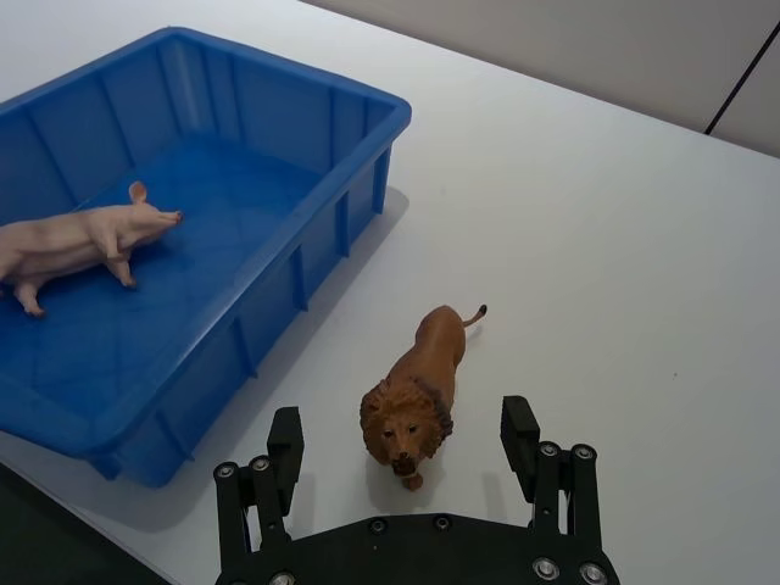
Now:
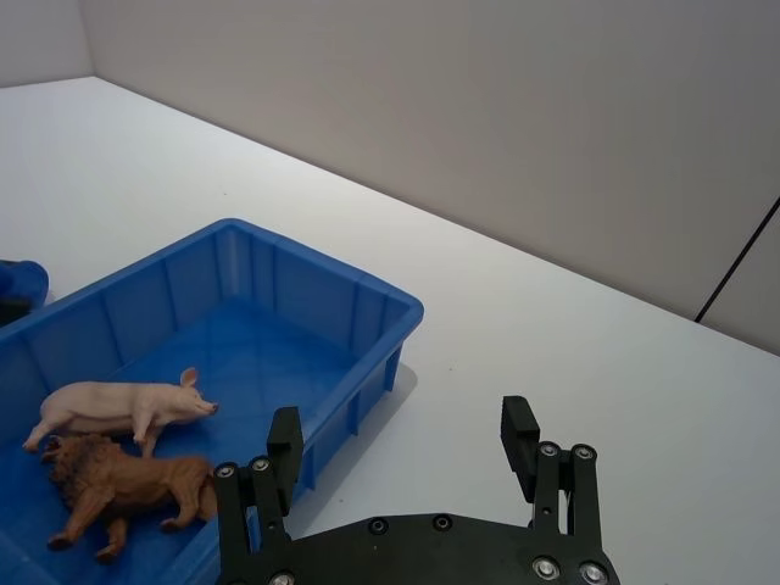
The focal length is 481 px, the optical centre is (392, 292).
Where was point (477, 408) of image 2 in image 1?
[474, 226]
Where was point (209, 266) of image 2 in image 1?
[157, 89]
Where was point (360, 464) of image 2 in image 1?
[353, 285]
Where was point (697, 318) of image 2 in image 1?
[707, 130]
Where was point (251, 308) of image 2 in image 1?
[216, 142]
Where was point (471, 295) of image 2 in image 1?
[460, 118]
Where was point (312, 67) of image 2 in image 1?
out of view
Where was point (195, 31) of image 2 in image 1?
out of view
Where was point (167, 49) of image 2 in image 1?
out of view
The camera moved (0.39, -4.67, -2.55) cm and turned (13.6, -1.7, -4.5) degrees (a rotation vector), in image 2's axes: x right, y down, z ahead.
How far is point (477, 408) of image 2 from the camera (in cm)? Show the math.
Match in image 1: (474, 226)
Lens distortion: small
Without the rotation = (474, 226) rotated by (-13.6, 1.7, 4.5) degrees = (489, 348)
Disparity in y = 348 - 408 = -60 px
Pixels from centre = 348 - 292 = 56 px
Depth = (focal length · move down - pixels from centre · move ahead) / disparity = (481 · (-4.67) - 56 · (-2.55)) / (-60) = (-2246.27 - (-142.8)) / (-60) = -2103.47 / (-60) = 35.1 cm
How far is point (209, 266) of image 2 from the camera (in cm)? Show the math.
Match in image 1: (157, 89)
Lens distortion: small
Without the rotation = (157, 89) rotated by (-13.6, 1.7, 4.5) degrees = (201, 200)
Disparity in y = 200 - 266 = -66 px
Pixels from centre = 200 - 292 = -92 px
Depth = (focal length · move down - pixels from centre · move ahead) / disparity = (481 · (-4.67) - (-92) · (-2.55)) / (-66) = (-2246.27 - 234.6) / (-66) = -2480.87 / (-66) = 37.6 cm
